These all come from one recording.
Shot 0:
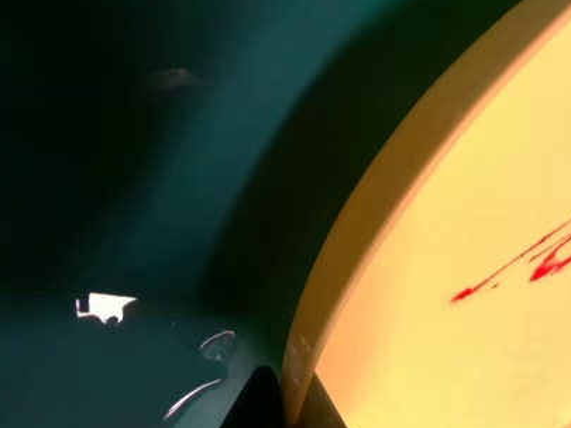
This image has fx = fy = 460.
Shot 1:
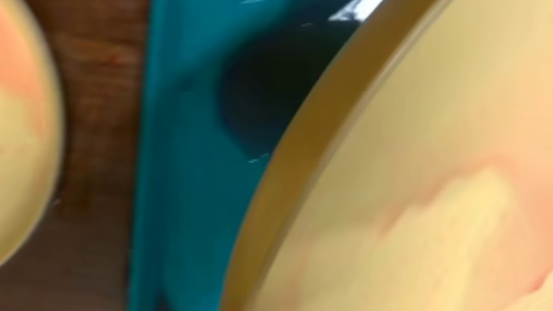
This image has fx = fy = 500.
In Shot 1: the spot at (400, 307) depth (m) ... 0.13
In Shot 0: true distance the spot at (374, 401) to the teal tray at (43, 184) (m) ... 0.09
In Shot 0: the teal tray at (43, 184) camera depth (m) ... 0.08
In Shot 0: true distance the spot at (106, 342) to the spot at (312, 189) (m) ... 0.05
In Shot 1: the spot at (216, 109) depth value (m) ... 0.25
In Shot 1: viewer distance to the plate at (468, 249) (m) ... 0.13
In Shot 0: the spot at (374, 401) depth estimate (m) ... 0.11
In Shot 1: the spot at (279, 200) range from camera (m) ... 0.08
